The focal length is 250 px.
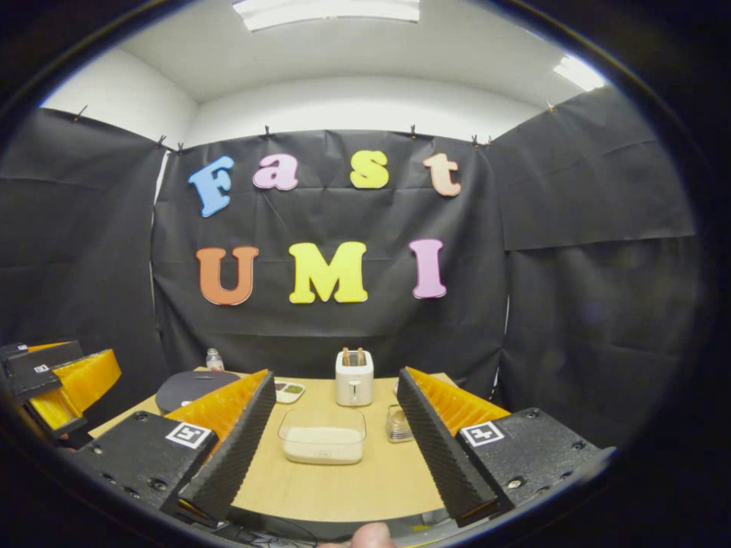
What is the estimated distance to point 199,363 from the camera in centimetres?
94.3

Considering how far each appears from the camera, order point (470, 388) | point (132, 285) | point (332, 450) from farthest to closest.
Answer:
point (470, 388), point (132, 285), point (332, 450)

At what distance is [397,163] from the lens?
3.983ft

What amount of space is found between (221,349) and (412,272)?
101.3cm

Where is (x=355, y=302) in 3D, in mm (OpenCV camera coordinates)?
(-42, 148, 1107)

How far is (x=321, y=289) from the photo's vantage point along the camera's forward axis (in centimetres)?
109.9

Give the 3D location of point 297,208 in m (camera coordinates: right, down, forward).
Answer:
(-0.324, -0.367, 1.114)

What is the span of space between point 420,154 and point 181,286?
5.030 feet

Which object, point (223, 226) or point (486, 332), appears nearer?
point (223, 226)

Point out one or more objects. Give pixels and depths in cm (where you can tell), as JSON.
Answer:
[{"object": "rice container", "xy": [322, 441]}, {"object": "holder", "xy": [354, 385], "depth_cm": 70.7}]

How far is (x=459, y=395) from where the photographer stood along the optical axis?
0.10 m

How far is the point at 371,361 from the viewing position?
0.80m

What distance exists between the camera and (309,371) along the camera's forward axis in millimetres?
1032

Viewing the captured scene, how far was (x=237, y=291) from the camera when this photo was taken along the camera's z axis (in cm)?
101.2

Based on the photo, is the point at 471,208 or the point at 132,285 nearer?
the point at 132,285

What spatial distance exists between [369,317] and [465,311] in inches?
19.38

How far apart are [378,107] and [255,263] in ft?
4.83

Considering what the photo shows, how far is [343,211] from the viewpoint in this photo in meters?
1.15
